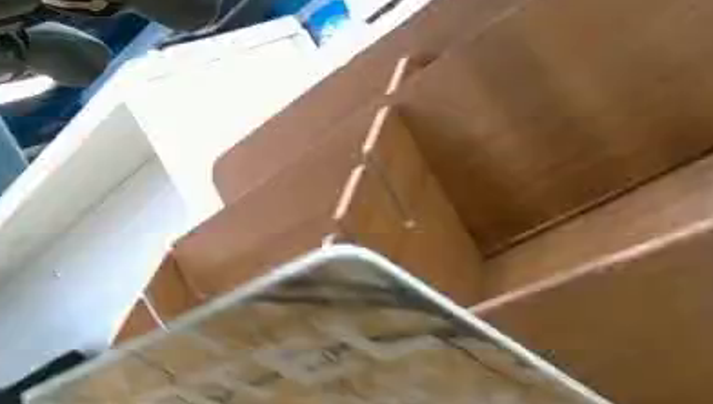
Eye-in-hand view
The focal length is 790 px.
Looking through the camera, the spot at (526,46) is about 20 cm away.
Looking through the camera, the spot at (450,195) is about 23 cm away.
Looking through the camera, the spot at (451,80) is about 22 cm away.
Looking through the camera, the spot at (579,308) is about 11 cm away.
